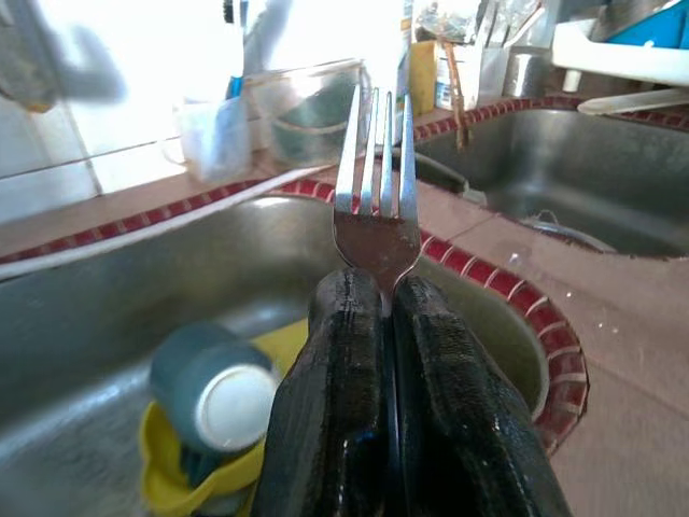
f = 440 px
(1) Distance of the point at (x=600, y=95) from the lens? No need to be exact.
Solution: 68 cm or so.
(2) How far away does the point at (x=269, y=57) sit from the point where this was shot? No need to be exact.
Solution: Looks like 47 cm.
(3) Which is the more distant of the point at (x=572, y=358) and the point at (x=578, y=480)?
Solution: The point at (x=572, y=358), I'd say.
(4) Could you estimate how far the point at (x=634, y=200) is from the camera? No need to be exact.
Solution: Looks like 64 cm.
